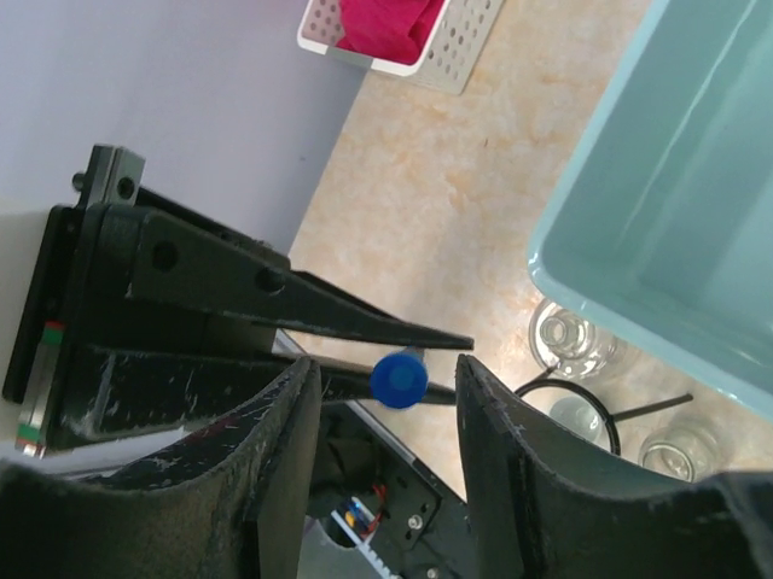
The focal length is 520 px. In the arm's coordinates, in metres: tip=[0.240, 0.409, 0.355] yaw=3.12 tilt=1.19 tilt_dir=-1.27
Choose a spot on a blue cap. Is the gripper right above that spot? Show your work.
Blue cap: pixel (400, 370)
Spot straight below the gripper: (651, 390)
Error right in the picture ≈ 0.020 m (as if seen from straight overhead; perspective puts the point's pixel left of the landing spot)
Error up in the picture ≈ -0.004 m
Picture right, in the arm's axes = (cos(yaw), sin(yaw)) = (cos(3.12), sin(3.12)) = (-1.000, 0.022)
Picture up, in the arm's axes = (-sin(yaw), cos(yaw)) = (-0.022, -1.000)
Move = error right · picture right + error up · picture up = 0.020 · (-1.000, 0.022) + (-0.004) · (-0.022, -1.000) = (-0.020, 0.004) m
New position = tip + move = (0.240, 0.409) + (-0.020, 0.004) = (0.220, 0.413) m
Distance to move = √((-0.020)² + 0.004²) = 0.02040 m
Lined up (within 0.02 m)? 0.02040 ≥ 0.02, so no
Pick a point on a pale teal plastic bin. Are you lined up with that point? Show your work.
Pale teal plastic bin: pixel (724, 240)
Spot straight below the gripper: (651, 390)
Error right in the picture ≈ 0.063 m
Error up in the picture ≈ 0.110 m
Picture right, in the arm's axes = (cos(yaw), sin(yaw)) = (cos(3.12), sin(3.12)) = (-1.000, 0.022)
Picture up, in the arm's axes = (-sin(yaw), cos(yaw)) = (-0.022, -1.000)
Move = error right · picture right + error up · picture up = 0.063 · (-1.000, 0.022) + 0.110 · (-0.022, -1.000) = (-0.065, -0.109) m
New position = tip + move = (0.240, 0.409) + (-0.065, -0.109) = (0.175, 0.300) m
Distance to move = √((-0.065)² + (-0.109)²) = 0.127 m
Lined up (within 0.02 m)? 0.127 ≥ 0.02, so no
